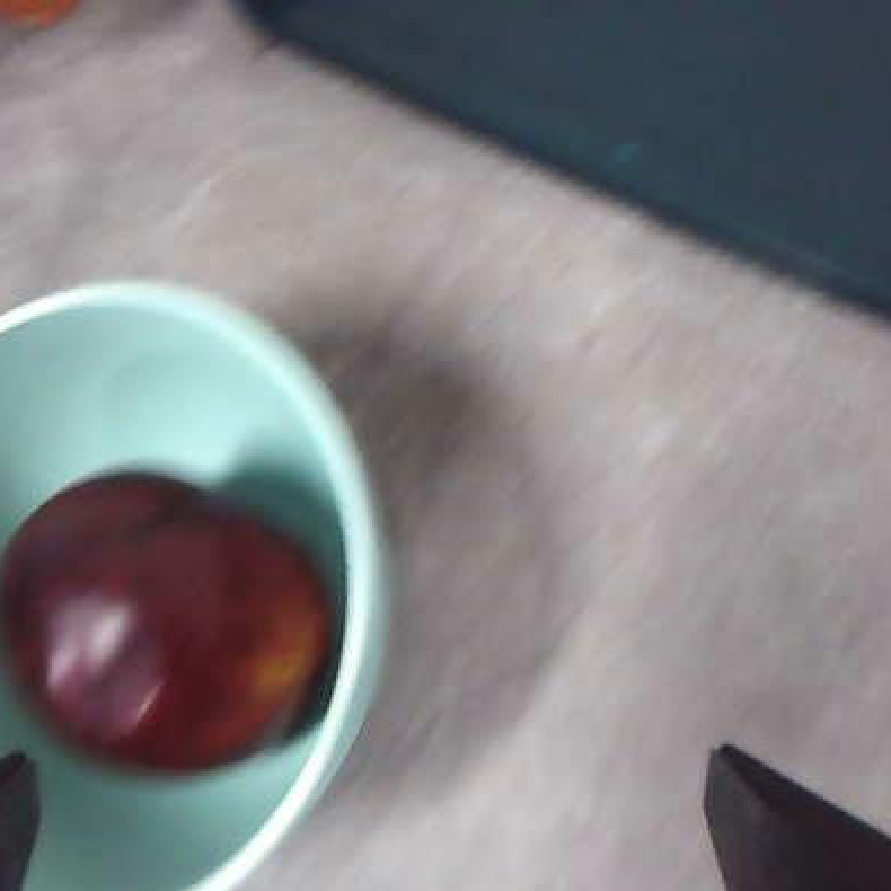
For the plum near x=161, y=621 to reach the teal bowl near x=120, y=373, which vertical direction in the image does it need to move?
Up.
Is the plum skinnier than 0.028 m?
No.
